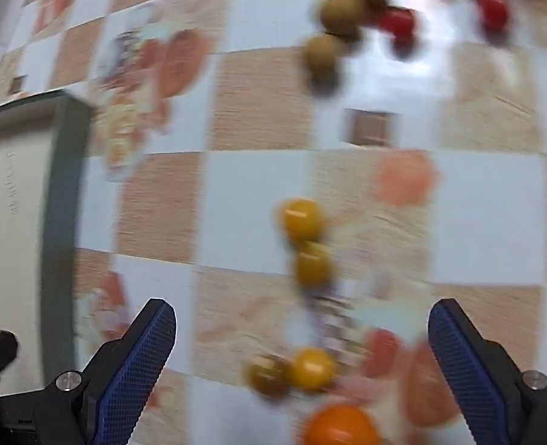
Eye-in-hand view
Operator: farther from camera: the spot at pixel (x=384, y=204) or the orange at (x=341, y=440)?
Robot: spot at pixel (x=384, y=204)
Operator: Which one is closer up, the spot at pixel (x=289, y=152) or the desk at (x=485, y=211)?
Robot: desk at (x=485, y=211)
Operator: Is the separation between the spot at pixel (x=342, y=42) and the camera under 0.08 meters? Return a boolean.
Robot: False
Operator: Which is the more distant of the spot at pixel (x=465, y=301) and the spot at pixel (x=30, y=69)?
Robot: spot at pixel (x=30, y=69)
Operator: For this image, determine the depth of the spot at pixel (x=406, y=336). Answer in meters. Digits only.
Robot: 0.167
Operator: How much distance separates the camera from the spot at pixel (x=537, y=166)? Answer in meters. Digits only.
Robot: 0.151
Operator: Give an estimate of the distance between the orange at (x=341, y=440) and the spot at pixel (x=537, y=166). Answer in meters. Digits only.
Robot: 0.163
